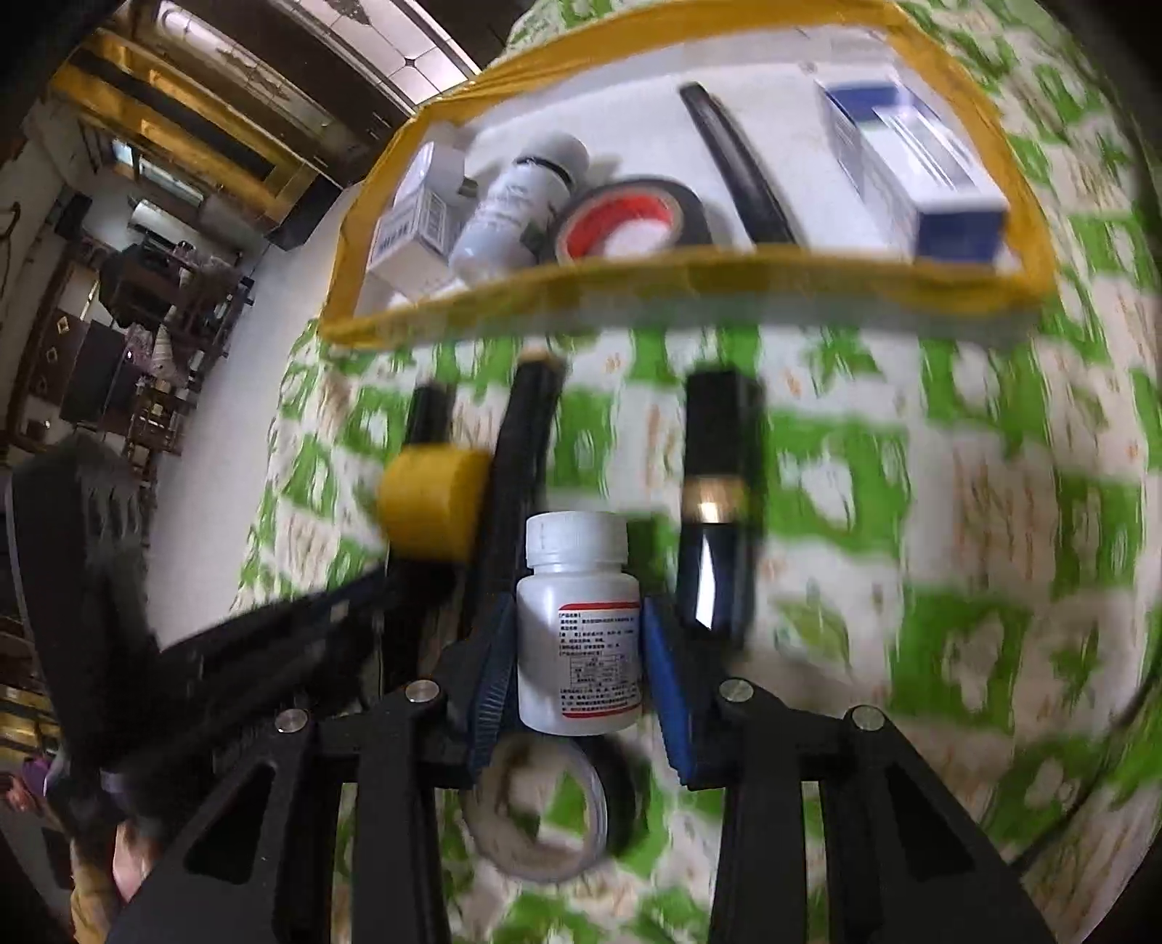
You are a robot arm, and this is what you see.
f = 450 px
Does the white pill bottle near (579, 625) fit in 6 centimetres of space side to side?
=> yes
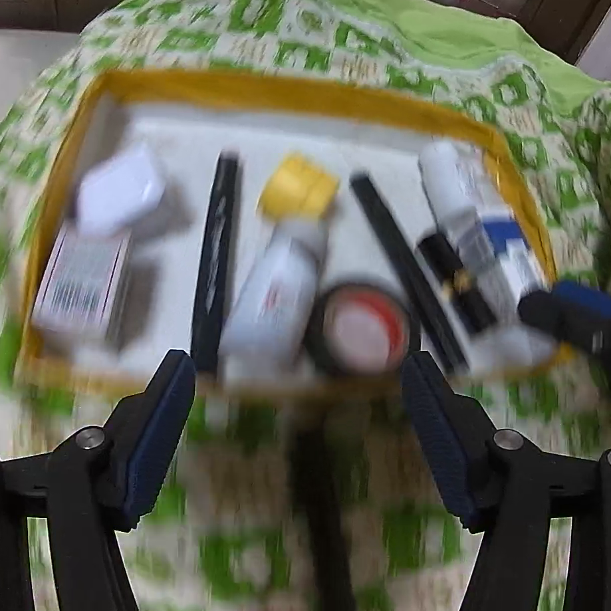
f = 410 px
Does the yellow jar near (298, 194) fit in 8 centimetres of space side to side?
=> yes
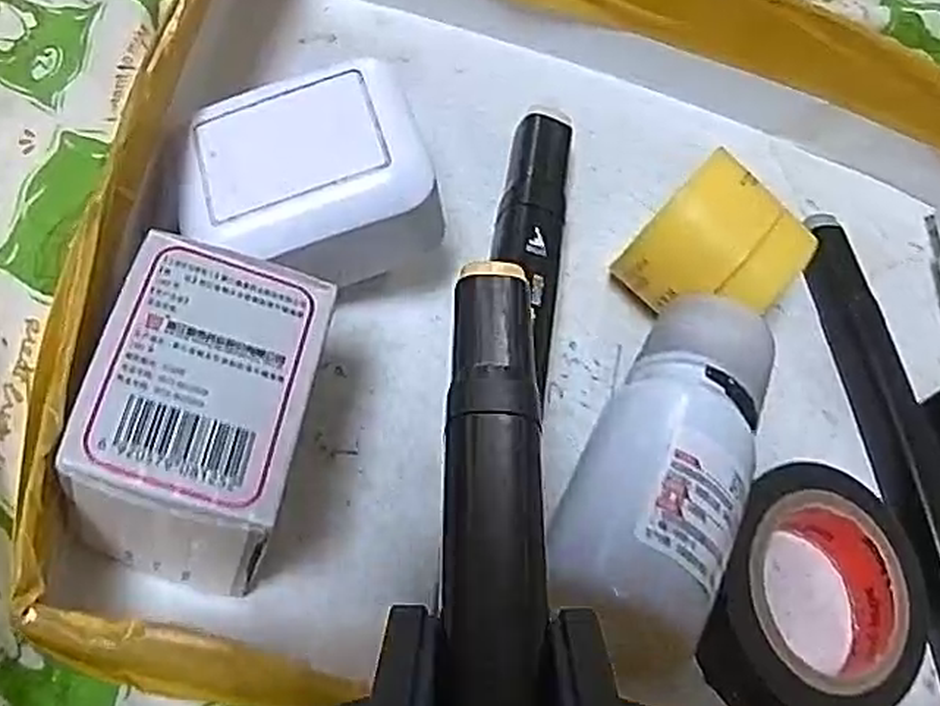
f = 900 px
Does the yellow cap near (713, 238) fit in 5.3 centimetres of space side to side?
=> yes
